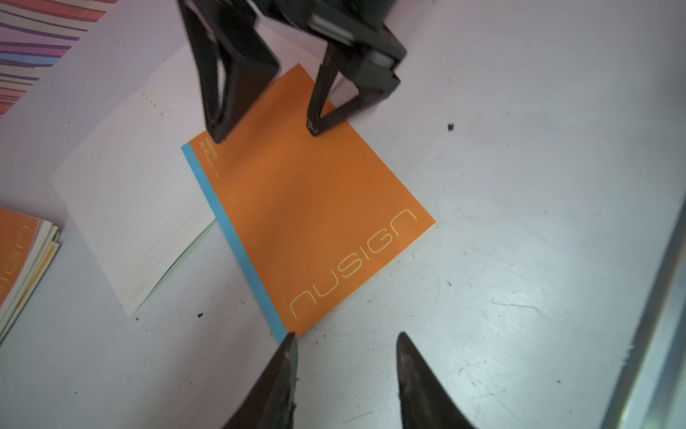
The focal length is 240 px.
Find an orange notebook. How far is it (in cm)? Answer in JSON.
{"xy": [318, 215], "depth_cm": 21.2}
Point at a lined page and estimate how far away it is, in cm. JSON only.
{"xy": [127, 186], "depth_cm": 25.6}
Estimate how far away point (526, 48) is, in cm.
22.8
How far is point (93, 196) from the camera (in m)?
0.261
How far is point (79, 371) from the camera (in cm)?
20.7
